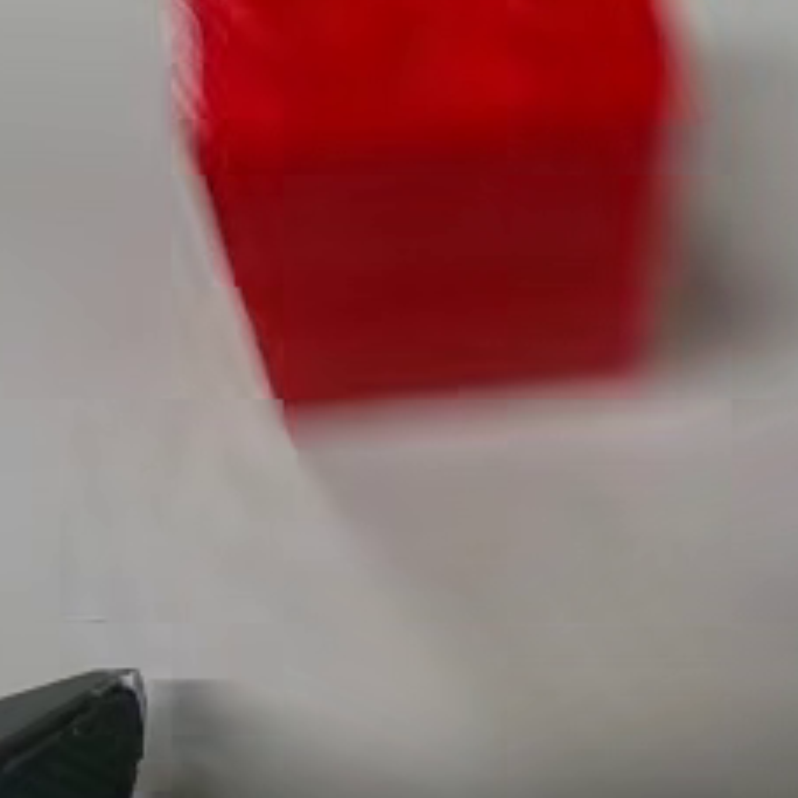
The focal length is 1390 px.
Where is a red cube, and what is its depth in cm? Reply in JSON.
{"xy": [421, 50], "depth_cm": 8.5}
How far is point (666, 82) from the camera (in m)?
0.08
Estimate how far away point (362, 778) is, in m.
0.11
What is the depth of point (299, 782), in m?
0.11
